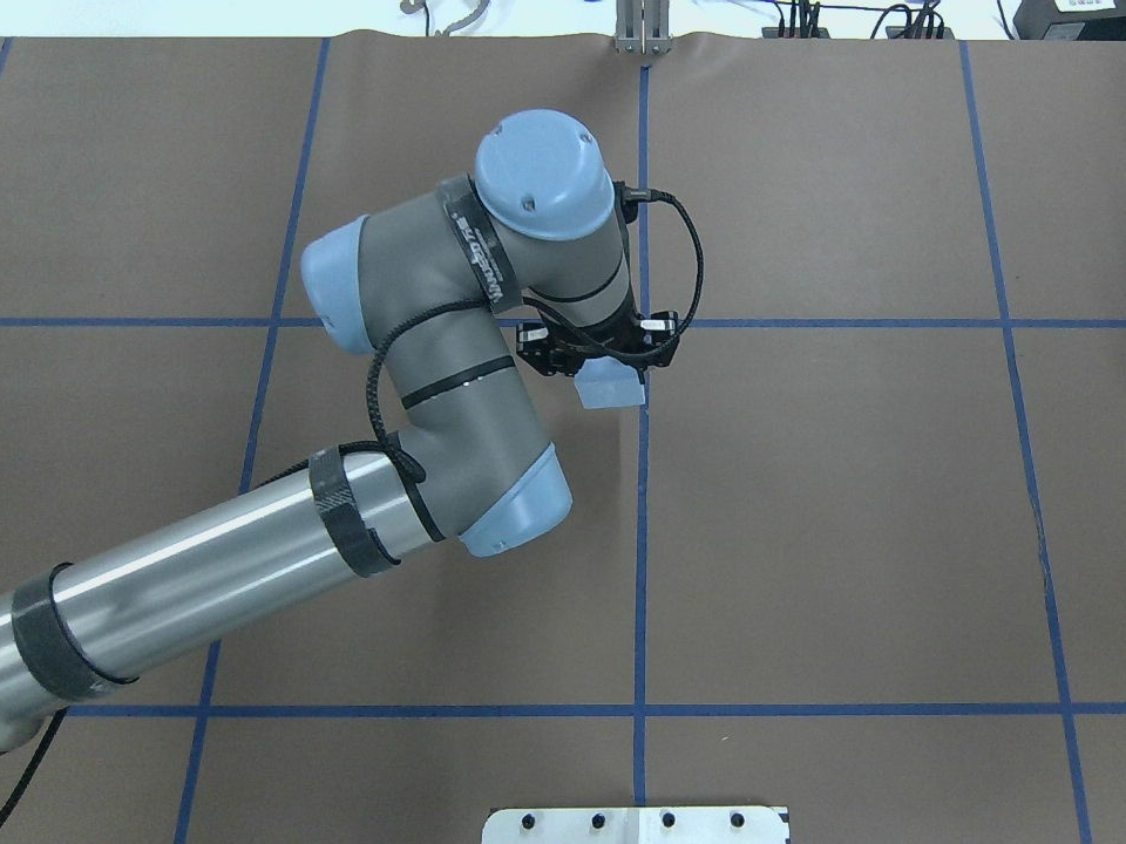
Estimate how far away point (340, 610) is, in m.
0.788
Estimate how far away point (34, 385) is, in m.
0.860
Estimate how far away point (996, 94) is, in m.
1.020
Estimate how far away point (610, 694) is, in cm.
76.3
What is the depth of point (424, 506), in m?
0.491
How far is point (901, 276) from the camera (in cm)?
92.7
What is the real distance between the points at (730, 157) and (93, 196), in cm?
73.9
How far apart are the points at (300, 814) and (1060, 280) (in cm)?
94.2
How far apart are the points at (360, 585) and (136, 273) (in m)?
0.450
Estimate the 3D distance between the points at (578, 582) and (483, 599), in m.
0.092
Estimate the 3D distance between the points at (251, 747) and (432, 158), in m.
0.658
